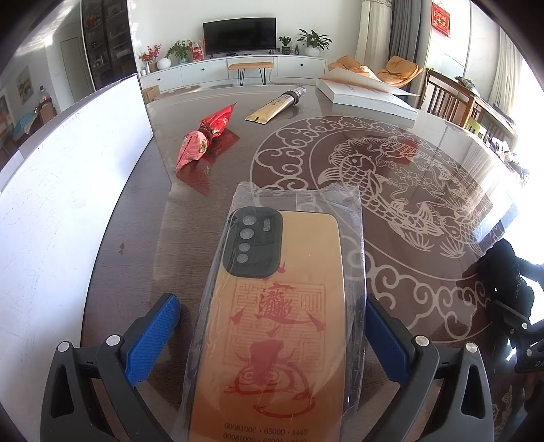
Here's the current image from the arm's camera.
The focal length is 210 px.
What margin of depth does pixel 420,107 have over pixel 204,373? 148.8 centimeters
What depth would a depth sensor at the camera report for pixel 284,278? 9.9 centimeters
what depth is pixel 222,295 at 9.5 centimeters
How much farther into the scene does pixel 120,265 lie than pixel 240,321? 4.2 centimeters
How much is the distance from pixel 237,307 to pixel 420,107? 275.2 centimeters
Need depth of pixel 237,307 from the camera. 9.1 centimeters
